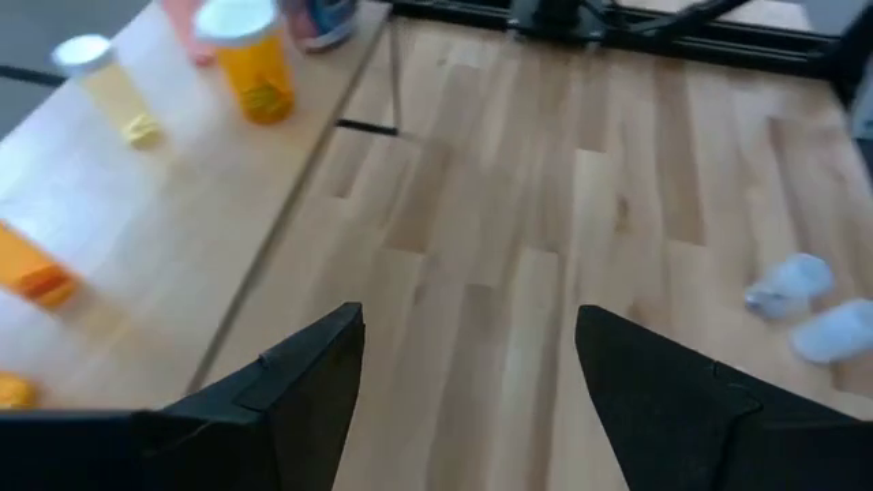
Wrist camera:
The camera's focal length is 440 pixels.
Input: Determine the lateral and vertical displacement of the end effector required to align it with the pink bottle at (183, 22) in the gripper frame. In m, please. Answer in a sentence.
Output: To center the pink bottle at (183, 22) on the tool axis, the gripper moves 0.189 metres left and 0.100 metres up.
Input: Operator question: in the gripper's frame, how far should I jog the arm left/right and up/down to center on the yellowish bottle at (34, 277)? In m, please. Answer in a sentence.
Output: The sideways and vertical offset from the gripper's axis to the yellowish bottle at (34, 277) is 0.206 metres left and 0.030 metres down.
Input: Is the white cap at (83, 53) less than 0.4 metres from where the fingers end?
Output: yes
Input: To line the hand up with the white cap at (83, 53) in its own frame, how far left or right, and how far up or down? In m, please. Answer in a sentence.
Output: In the tool frame, pointing the fingers straight at the white cap at (83, 53) calls for a shift of 0.203 metres left and 0.074 metres up.
